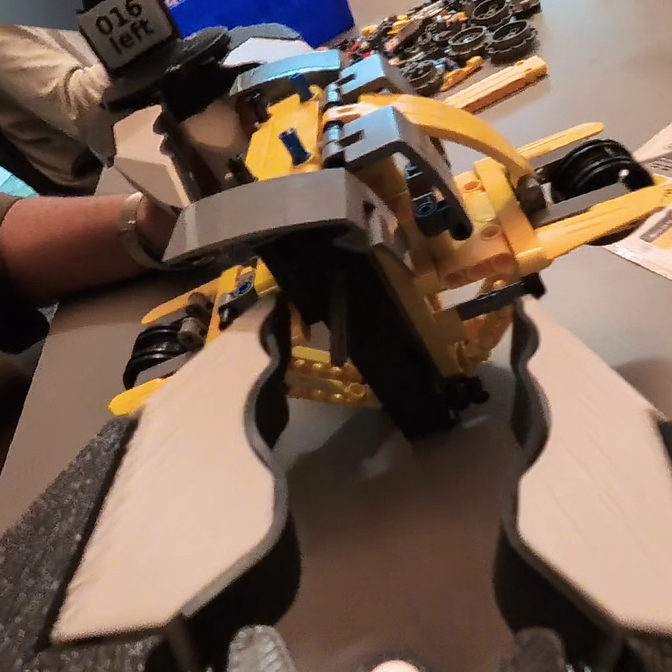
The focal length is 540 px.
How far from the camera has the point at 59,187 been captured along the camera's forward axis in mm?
1197

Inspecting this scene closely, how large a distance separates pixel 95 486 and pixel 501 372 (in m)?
0.174

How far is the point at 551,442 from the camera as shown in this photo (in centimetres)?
8.3

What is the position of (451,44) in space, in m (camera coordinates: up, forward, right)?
(0.239, 0.442, 0.099)

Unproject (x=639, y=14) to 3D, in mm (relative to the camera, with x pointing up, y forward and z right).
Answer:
(229, 365, 219)

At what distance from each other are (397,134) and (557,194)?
0.078 meters

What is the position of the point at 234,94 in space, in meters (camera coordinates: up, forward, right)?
(0.090, 0.212, -0.035)

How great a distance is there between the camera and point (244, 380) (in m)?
0.103

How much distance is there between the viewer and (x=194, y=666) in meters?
0.066

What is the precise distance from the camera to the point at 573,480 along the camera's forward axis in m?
0.075

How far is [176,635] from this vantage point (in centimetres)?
6.4

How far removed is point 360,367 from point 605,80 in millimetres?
280

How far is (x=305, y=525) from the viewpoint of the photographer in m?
0.220

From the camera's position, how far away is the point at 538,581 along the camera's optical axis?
0.066 metres

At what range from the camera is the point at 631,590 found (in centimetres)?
6.0
